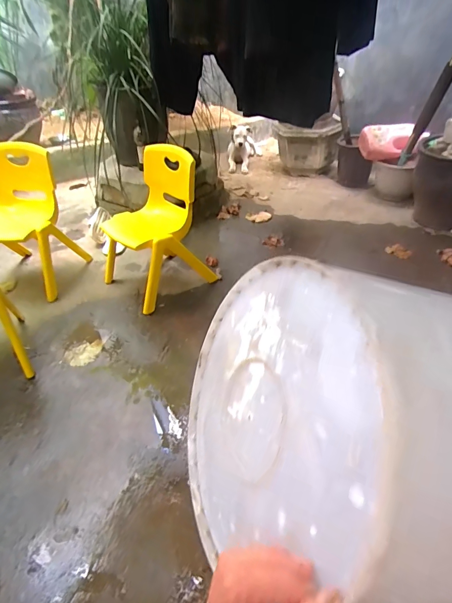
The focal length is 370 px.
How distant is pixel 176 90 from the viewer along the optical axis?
1.596m

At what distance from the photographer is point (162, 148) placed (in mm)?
1289

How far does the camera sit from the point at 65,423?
1013mm

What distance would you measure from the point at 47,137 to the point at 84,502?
241.3cm

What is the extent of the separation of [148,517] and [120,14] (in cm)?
184.2

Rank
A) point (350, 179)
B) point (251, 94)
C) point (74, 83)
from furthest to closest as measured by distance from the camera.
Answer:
1. point (350, 179)
2. point (74, 83)
3. point (251, 94)

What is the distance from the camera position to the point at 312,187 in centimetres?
224.2

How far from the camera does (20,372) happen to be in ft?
3.756

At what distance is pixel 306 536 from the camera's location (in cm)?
22.4

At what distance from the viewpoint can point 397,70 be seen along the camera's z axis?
1.927 m

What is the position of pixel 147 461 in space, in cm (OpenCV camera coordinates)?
(-18.9, 38.5, 90.1)

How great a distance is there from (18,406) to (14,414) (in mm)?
29

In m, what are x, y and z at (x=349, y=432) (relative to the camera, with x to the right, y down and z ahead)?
(0.070, 0.074, 0.213)

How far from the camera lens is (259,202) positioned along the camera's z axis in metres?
2.073

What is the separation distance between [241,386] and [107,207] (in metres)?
1.734

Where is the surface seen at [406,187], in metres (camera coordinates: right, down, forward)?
(0.913, -0.575, 1.895)

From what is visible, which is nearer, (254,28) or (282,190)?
(254,28)

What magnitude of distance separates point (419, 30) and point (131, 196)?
1567mm

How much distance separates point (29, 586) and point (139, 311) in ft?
2.723

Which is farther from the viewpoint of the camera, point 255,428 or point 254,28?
point 254,28

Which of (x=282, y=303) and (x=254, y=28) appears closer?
(x=282, y=303)

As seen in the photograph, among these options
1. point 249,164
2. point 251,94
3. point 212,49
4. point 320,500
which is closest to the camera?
point 320,500

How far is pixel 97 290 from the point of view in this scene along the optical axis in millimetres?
1605
